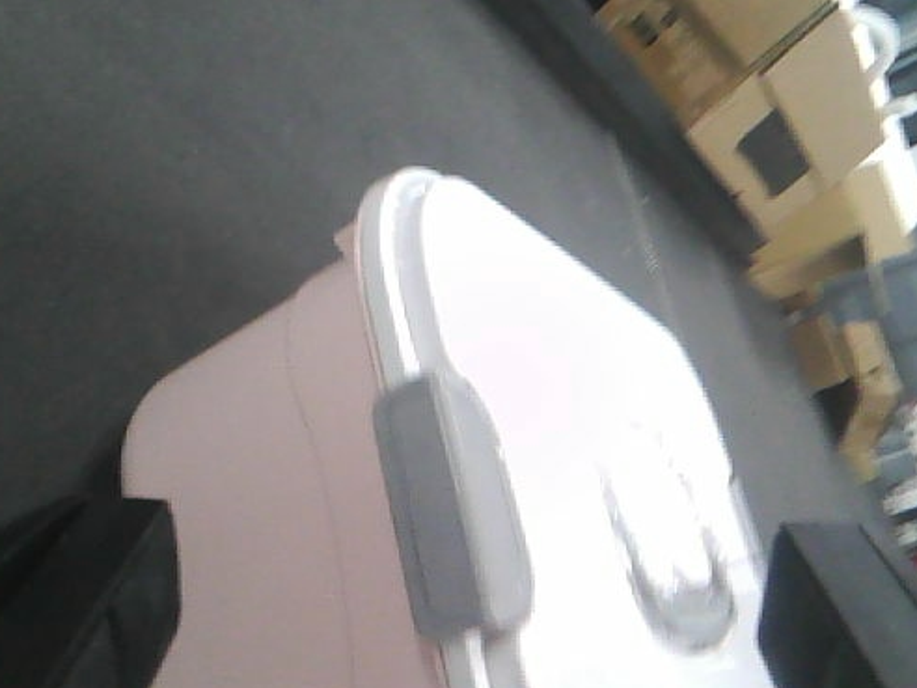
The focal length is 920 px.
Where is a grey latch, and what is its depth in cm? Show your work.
Location: (457, 528)
Edges: (427, 376), (478, 626)
Size in pixels = sqrt((478 - 427)^2 + (626 - 376)^2) = 255 px
Real size ≈ 6.2 cm
Distance from the camera = focal length * real size / size in pixels = 920 * 6.2 / 255 = 22.4 cm
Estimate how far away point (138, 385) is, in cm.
34.9
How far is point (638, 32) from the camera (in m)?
1.282
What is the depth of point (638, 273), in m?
1.096
